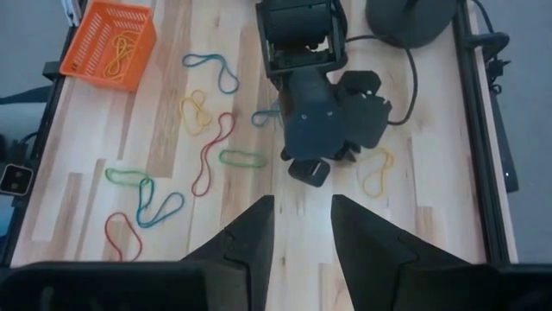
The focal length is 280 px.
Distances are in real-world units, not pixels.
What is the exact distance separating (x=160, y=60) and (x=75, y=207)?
0.294 m

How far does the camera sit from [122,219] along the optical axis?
441 millimetres

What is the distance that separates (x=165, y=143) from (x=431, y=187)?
1.451 feet

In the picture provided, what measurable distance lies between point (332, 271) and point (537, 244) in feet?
3.859

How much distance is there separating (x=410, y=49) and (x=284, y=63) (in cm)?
34.7

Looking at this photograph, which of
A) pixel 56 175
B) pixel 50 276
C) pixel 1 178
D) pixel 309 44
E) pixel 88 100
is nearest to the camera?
pixel 50 276

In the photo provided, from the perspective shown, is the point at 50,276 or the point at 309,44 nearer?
the point at 50,276

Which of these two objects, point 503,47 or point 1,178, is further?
point 503,47

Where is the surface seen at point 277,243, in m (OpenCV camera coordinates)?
(0.001, 0.129, 0.426)

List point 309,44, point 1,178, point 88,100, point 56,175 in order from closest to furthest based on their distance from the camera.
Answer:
point 309,44 → point 1,178 → point 56,175 → point 88,100

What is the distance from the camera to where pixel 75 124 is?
0.489 metres

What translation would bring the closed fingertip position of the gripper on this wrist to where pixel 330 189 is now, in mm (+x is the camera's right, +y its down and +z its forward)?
(75, 32, 337)

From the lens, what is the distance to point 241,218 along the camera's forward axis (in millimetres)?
82

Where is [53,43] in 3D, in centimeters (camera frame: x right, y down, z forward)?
(-120.2, -61.3, 148.7)

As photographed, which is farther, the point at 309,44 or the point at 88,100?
the point at 88,100

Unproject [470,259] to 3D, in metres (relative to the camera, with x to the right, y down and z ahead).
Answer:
(0.287, 0.150, 0.410)

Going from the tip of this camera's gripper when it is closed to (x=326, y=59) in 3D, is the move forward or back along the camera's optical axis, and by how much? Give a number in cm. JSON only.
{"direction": "forward", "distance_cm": 17.5}

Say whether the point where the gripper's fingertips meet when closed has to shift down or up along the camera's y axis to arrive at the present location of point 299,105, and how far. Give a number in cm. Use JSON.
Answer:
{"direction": "up", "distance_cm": 6.5}

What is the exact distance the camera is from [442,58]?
504 millimetres

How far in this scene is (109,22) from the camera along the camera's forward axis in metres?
0.522

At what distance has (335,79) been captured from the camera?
0.500 meters

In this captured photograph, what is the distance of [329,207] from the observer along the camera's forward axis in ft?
1.438

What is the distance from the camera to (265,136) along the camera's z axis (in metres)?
0.473

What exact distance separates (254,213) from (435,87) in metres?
0.513

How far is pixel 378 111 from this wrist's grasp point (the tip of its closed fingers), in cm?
26.1

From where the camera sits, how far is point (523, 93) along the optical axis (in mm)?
1286

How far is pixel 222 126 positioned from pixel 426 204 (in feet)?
1.156
